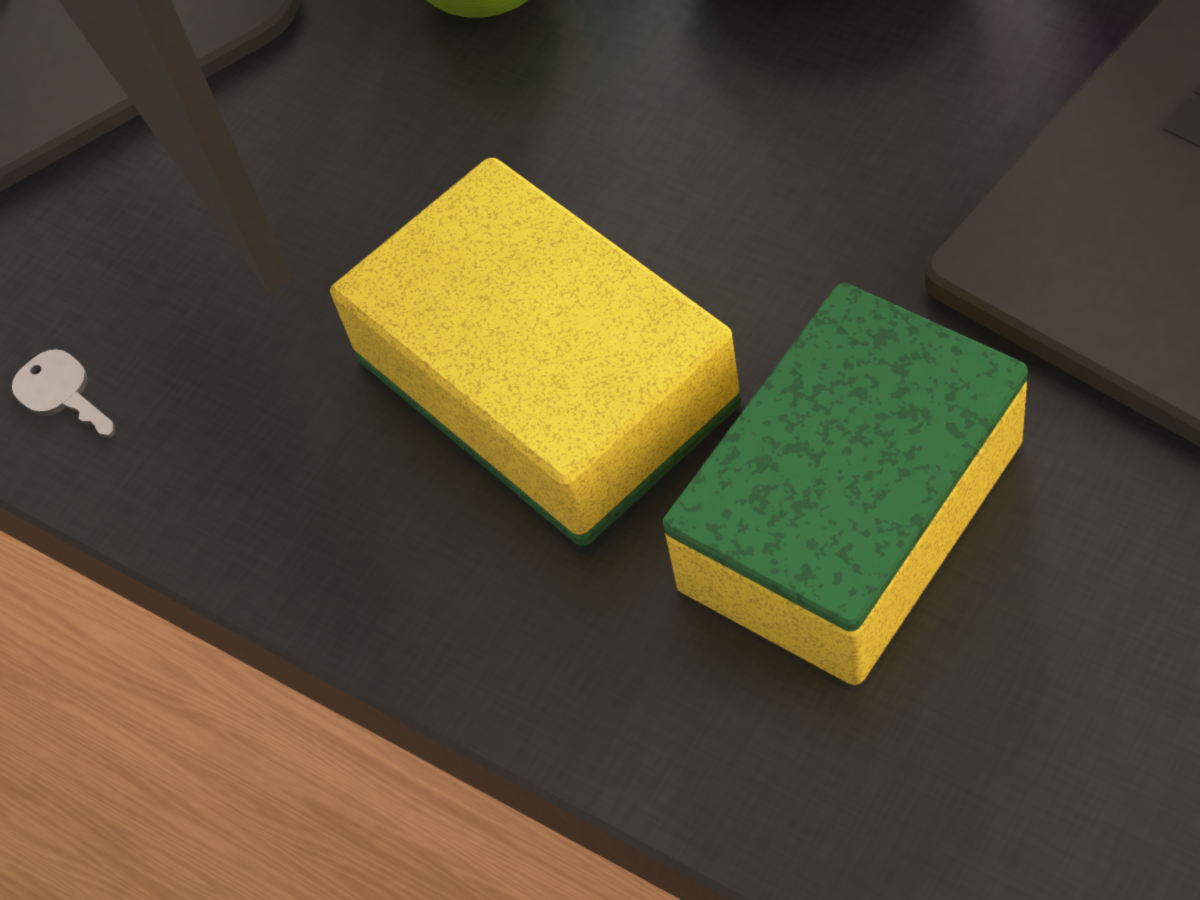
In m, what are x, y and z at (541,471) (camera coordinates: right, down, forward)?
(-0.017, 0.006, 0.588)

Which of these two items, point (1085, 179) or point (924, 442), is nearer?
point (924, 442)

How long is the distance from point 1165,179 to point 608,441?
8.10 inches

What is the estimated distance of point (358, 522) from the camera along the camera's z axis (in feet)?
2.065

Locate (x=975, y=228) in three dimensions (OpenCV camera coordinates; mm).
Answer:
(120, -71, 643)

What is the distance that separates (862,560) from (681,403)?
0.271 feet

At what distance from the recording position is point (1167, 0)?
2.242ft

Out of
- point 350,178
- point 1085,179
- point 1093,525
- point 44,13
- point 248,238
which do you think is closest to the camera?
point 248,238

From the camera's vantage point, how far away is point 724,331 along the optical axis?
601 millimetres

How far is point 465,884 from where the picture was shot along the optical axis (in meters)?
1.341

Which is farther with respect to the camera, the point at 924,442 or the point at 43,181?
the point at 43,181

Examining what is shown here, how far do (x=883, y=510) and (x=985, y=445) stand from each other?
0.040m

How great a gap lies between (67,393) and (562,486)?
0.189 m

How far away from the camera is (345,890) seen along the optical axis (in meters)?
1.350

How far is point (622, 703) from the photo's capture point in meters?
0.584

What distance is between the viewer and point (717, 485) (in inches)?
22.49

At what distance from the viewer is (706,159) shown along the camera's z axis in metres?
0.689
